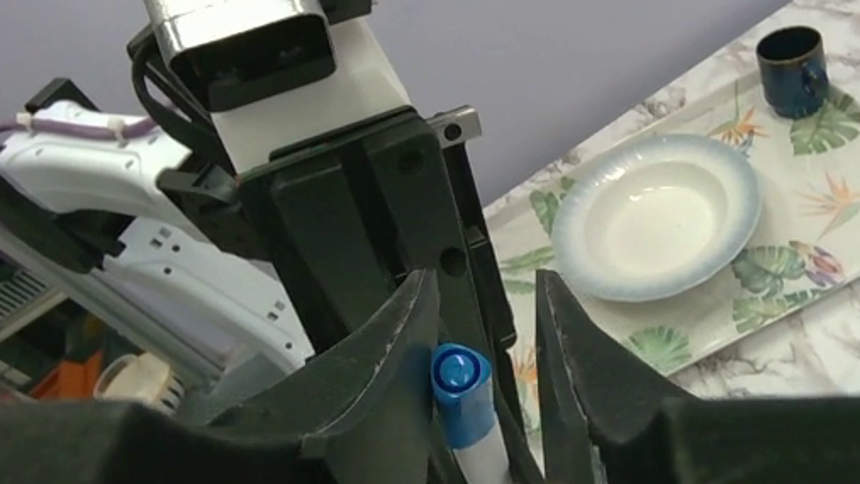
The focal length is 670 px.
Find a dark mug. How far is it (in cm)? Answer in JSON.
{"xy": [789, 53], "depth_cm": 69.2}
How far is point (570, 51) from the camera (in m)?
0.822
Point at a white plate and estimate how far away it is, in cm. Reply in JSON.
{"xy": [665, 211], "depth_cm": 67.9}
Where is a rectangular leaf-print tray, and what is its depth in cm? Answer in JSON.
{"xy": [854, 194], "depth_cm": 61.4}
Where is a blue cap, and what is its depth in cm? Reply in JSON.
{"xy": [462, 381], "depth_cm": 13.0}
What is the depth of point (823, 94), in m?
0.687
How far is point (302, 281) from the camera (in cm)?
21.0
